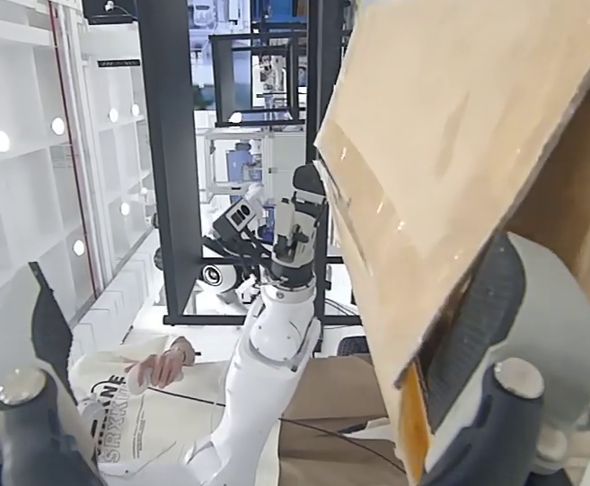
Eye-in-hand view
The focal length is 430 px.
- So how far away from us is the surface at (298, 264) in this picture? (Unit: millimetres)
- Roughly 564 millimetres.
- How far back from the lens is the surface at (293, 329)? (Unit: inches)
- Estimated at 24.2 inches.
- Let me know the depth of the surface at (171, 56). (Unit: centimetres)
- I'd say 85.9 centimetres.
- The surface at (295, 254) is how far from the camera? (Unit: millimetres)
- Around 557 millimetres.
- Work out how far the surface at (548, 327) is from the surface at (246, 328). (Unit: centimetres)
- Around 59.7 centimetres, point to point.
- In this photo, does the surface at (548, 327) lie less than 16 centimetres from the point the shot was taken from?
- Yes.
